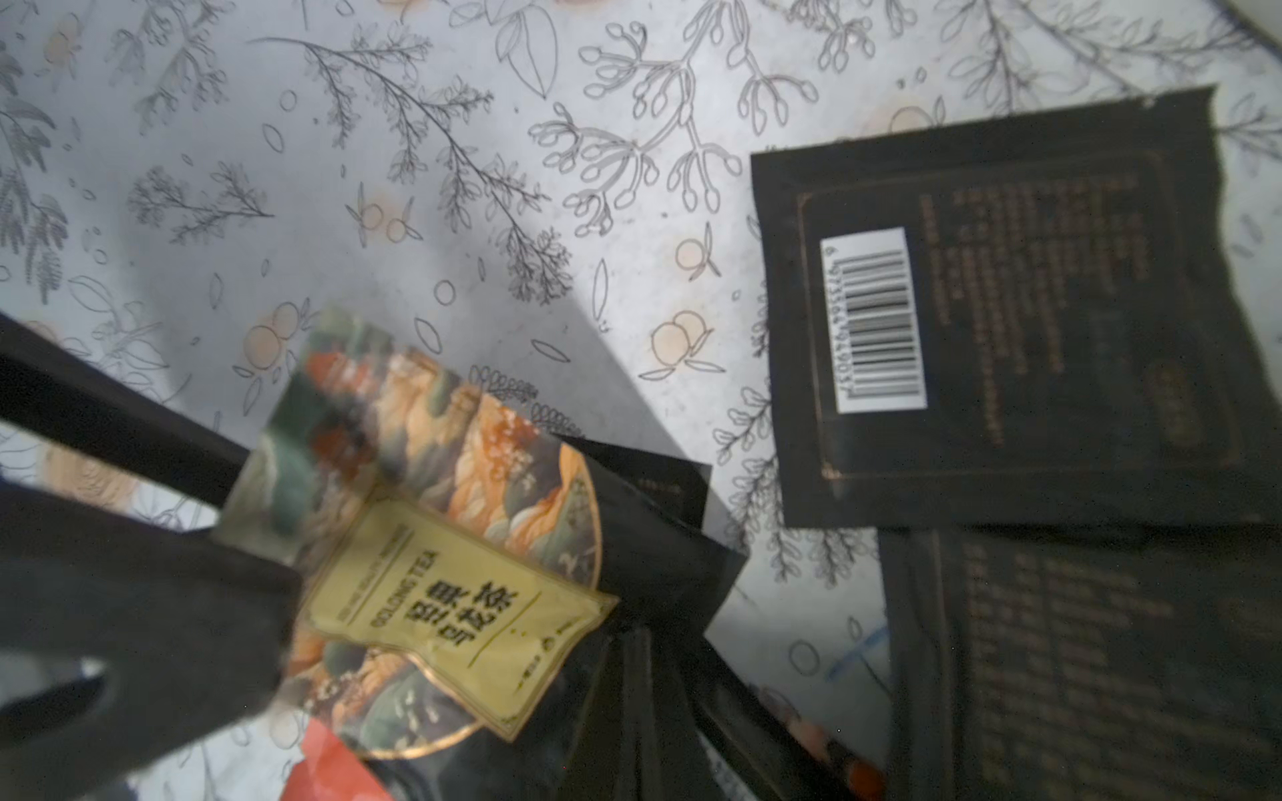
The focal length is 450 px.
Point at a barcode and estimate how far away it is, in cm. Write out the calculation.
Location: (875, 338)
Opposite edges: (863, 232), (882, 411)
Size in pixels = √((882 − 863)² + (411 − 232)²) = 180 px
Physical size ≈ 3.6 cm
Depth = focal length × physical size / size in pixels = 450 × 3.6 / 180 = 9.0 cm
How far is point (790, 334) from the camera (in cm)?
9.6
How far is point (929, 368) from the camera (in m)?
0.088
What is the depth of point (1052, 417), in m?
0.083
